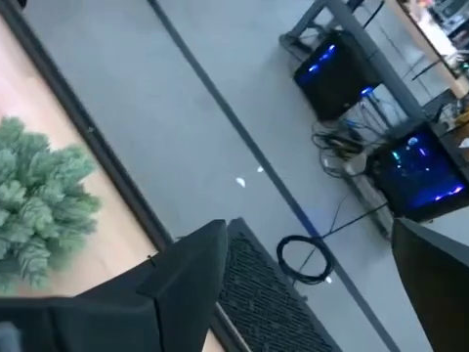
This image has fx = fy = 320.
side offset the pale-green spiky ball at x=29, y=206 = Left 20.9 cm.
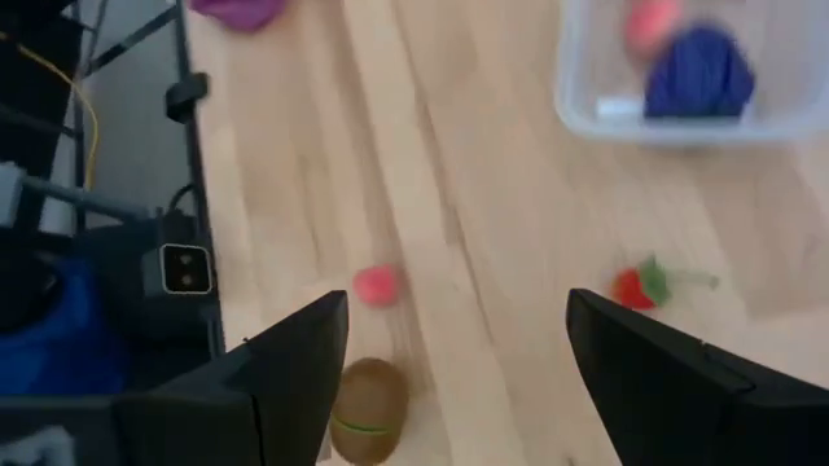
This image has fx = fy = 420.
side offset the pink berry at x=376, y=278 = Left 3.9 cm.
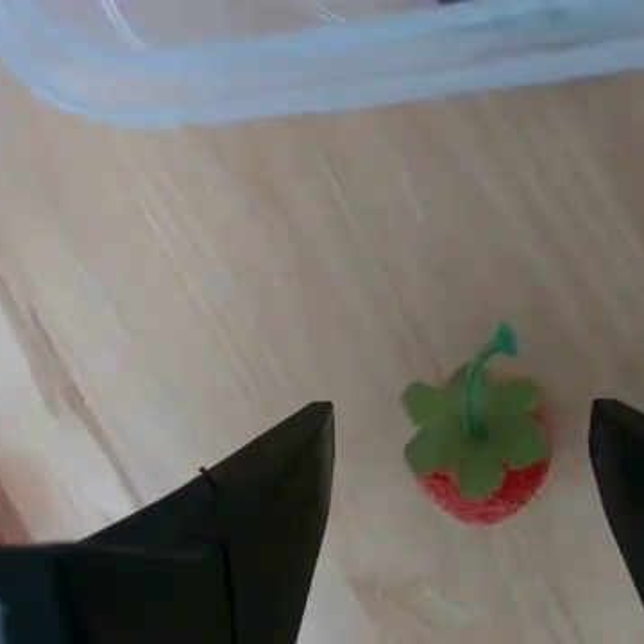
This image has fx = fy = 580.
side offset the strawberry at x=480, y=446 = Right 0.4 cm.
